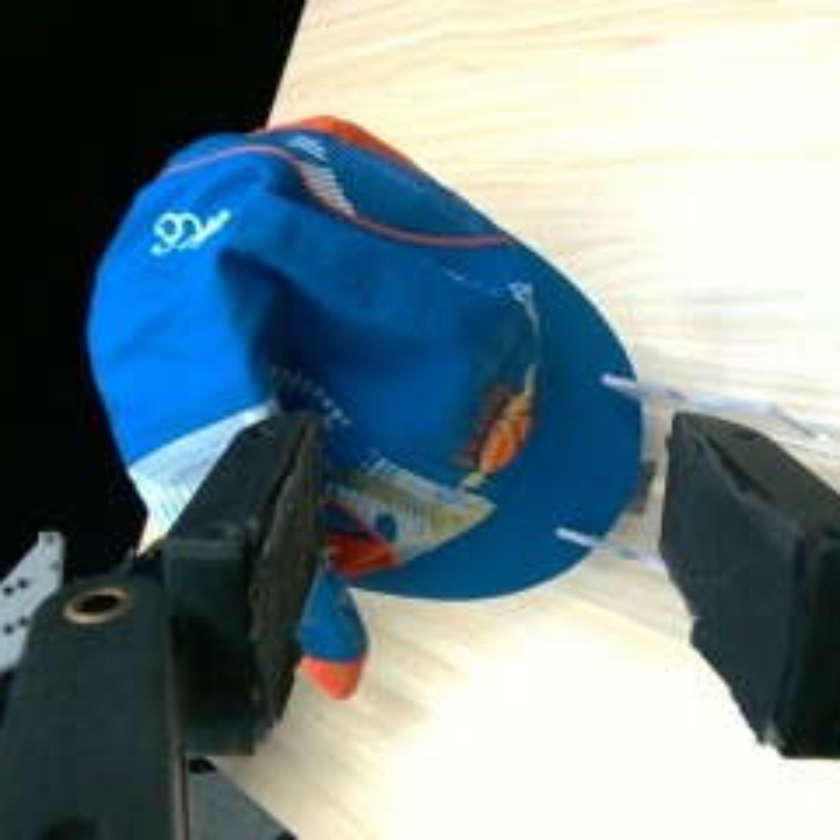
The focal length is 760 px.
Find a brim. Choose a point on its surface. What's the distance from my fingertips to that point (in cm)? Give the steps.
Where the fingertips would meet: at (486, 463), depth ≈ 11.2 cm
Brim: at (568, 491), depth ≈ 30.1 cm
Forward = object depth - fingertip depth = 30.1 - 11.2 = 18.9 cm
Right of the fingertips ≈ 4.8 cm
Down from the fingertips ≈ 2.2 cm
Total distance = √(forward² + right² + down²) = √(18.9² + 4.8² + 2.2²) = 19.6 cm
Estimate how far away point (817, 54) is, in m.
0.341
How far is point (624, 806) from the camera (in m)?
0.328
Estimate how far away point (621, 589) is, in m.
0.350
